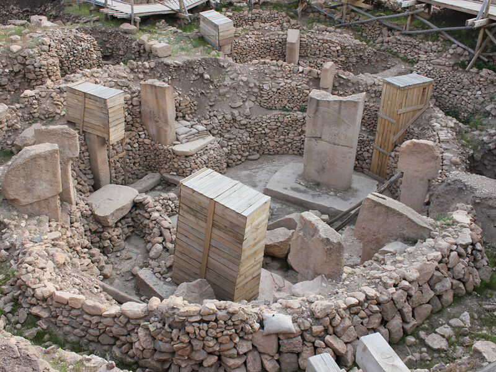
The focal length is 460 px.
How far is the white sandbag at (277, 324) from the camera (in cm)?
521.5
